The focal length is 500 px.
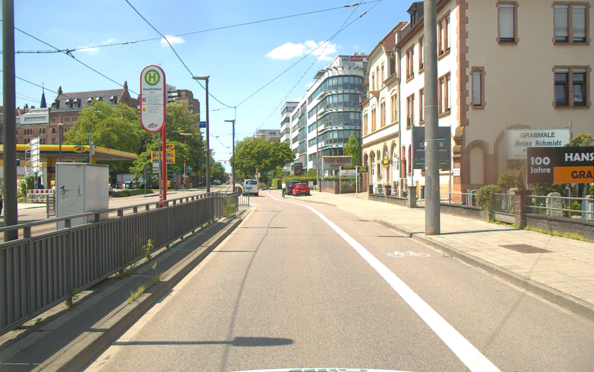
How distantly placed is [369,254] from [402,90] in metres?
29.8

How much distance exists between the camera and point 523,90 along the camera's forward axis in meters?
27.4

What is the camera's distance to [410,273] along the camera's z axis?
8.37 meters

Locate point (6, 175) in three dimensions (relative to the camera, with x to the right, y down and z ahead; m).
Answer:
(-2.70, -0.07, 4.57)

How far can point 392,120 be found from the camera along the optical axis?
138 ft

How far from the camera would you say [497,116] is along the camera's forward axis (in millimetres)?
27306

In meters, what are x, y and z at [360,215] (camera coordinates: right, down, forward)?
(2.67, 1.42, 22.59)

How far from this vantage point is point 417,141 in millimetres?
27328

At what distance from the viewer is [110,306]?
554cm

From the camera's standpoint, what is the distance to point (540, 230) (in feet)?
42.8

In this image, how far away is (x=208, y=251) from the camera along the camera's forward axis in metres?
10.5

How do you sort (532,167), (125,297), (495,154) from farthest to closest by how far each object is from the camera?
(495,154)
(532,167)
(125,297)

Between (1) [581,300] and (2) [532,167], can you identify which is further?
(2) [532,167]

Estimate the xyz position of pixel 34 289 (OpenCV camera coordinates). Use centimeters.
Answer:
(-250, 95, 467)

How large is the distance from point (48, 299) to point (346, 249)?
23.8 feet

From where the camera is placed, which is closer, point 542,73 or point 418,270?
point 418,270

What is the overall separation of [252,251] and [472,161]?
19.9 m

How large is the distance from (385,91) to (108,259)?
1546 inches

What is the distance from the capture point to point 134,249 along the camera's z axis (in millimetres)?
7728

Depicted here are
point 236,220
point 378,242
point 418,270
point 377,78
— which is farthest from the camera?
point 377,78

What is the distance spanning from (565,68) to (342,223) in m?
17.7

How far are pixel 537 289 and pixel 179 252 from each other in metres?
6.30

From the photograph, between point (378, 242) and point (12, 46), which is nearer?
point (12, 46)
